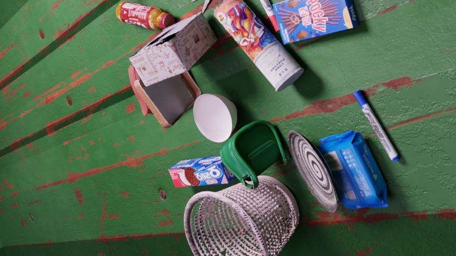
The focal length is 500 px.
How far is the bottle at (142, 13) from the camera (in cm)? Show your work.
Edge pixels: (116, 8), (175, 23)
Physical size parallel to the image plane ≈ 15.3 cm
Size in the image = √((175 - 116)² + (23 - 8)²) = 61 px
Distance from the camera = focal length · physical size / size in the image = 500 · 15.3 / 61 = 125.4 cm
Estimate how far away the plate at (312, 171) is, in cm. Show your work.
Edge pixels: (290, 130), (335, 211)
Physical size parallel to the image plane ≈ 18.7 cm
Size in the image = √((335 - 290)² + (211 - 130)²) = 93 px
Distance from the camera = focal length · physical size / size in the image = 500 · 18.7 / 93 = 100.5 cm
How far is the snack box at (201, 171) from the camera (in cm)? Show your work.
Edge pixels: (171, 180), (232, 174)
Physical size parallel to the image plane ≈ 15.6 cm
Size in the image = √((232 - 171)² + (180 - 174)²) = 61 px
Distance from the camera = focal length · physical size / size in the image = 500 · 15.6 / 61 = 127.9 cm
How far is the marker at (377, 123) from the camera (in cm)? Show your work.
Edge pixels: (356, 90), (397, 161)
Physical size parallel to the image plane ≈ 15.2 cm
Size in the image = √((397 - 356)² + (161 - 90)²) = 82 px
Distance from the camera = focal length · physical size / size in the image = 500 · 15.2 / 82 = 92.7 cm
